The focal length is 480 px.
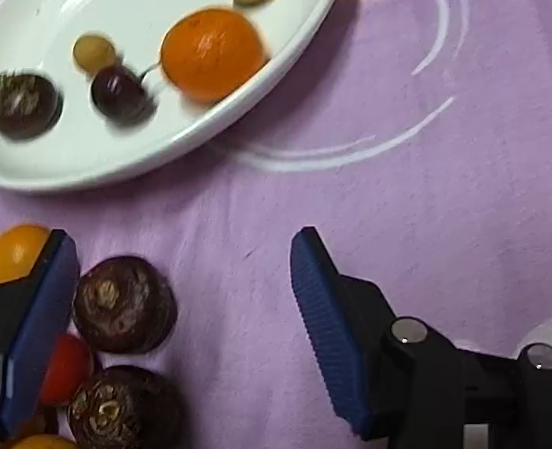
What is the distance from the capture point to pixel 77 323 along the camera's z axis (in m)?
0.176

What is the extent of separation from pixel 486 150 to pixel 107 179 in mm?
148

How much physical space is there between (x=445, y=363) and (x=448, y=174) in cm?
10.6

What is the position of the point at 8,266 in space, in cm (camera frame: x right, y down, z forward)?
(-10.7, 2.2, 17.5)

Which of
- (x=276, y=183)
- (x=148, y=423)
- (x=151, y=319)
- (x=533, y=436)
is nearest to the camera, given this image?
(x=533, y=436)

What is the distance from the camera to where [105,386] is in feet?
0.513

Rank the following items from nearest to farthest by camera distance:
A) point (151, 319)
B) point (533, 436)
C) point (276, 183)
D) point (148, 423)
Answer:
point (533, 436), point (148, 423), point (151, 319), point (276, 183)

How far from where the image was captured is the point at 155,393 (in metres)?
0.156

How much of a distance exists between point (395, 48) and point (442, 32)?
24 mm

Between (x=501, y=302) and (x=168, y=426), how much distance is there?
0.117m

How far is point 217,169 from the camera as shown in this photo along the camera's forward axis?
0.205m

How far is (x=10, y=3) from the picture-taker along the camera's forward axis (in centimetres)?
28.6

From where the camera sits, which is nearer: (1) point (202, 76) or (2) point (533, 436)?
(2) point (533, 436)

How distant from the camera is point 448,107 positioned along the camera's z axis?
18.1 cm

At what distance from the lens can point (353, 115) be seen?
195 millimetres

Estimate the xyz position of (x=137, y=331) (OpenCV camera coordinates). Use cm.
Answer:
(-4.9, 4.0, 16.8)

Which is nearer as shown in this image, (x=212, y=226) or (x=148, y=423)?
(x=148, y=423)

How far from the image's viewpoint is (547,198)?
15.3cm

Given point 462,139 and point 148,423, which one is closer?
point 148,423

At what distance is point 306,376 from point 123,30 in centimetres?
22.4

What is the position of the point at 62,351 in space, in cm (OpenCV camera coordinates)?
(-7.7, 5.1, 16.5)

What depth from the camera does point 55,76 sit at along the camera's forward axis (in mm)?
266

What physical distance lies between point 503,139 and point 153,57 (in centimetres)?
18.3
